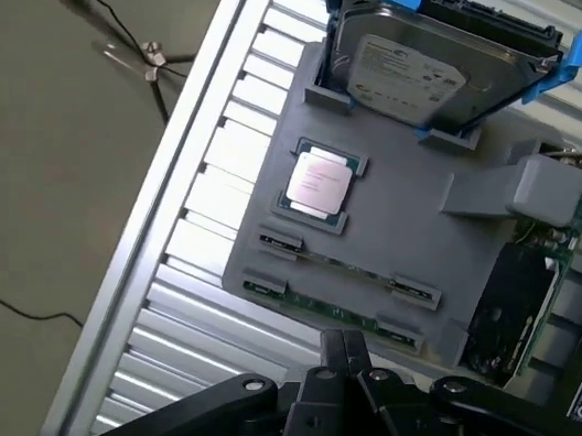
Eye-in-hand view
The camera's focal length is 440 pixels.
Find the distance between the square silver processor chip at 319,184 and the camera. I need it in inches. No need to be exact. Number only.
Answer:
13
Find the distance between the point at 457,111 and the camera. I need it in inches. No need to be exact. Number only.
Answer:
11
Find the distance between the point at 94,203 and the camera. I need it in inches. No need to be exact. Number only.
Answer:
50
